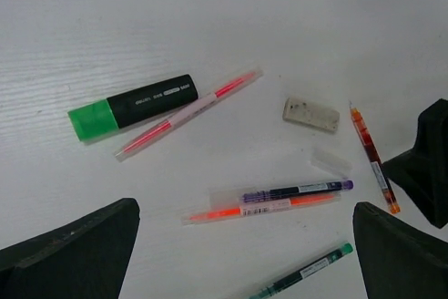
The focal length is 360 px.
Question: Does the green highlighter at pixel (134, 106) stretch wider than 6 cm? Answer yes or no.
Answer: No.

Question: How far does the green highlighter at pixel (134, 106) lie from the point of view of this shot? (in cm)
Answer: 29.2 cm.

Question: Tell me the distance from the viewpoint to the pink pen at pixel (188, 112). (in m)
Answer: 0.312 m.

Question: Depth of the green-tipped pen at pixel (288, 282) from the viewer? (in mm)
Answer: 325 mm.

